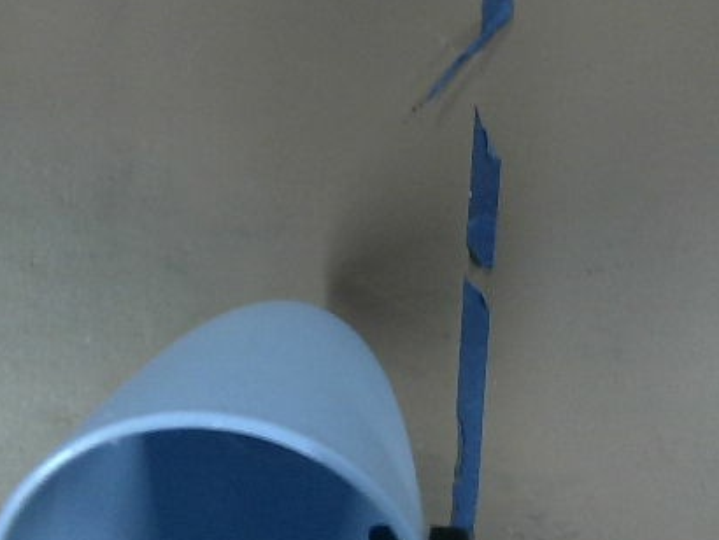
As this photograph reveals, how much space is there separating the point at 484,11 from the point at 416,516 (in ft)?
0.586

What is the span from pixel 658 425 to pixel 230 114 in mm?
186

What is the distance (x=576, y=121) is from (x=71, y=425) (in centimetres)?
20.7

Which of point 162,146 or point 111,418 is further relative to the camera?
point 162,146

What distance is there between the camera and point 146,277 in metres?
0.284

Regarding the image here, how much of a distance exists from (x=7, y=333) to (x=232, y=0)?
14.0 centimetres

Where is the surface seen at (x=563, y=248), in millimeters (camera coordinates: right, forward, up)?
(71, 280, 8)

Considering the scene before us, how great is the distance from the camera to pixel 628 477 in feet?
0.961

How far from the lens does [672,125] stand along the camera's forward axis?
0.273m

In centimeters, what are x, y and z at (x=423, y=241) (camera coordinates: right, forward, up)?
(2.2, 28.0, 1.0)

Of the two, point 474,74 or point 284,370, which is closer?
point 284,370

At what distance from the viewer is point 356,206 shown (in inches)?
10.97

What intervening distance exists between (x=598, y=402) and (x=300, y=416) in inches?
6.90

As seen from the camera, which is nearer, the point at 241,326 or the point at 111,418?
the point at 111,418

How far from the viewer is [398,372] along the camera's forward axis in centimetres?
28.8

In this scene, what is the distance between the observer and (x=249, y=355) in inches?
6.99

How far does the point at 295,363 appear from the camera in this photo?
179 mm

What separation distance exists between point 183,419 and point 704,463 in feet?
0.735

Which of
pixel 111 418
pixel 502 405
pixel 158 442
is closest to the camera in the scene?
pixel 111 418

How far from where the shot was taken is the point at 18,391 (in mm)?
291

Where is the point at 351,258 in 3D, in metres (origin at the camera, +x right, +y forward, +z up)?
(-0.003, 0.282, 0.004)

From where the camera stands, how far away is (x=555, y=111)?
27.3 cm

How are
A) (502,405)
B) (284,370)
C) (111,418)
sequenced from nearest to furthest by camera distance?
(111,418)
(284,370)
(502,405)
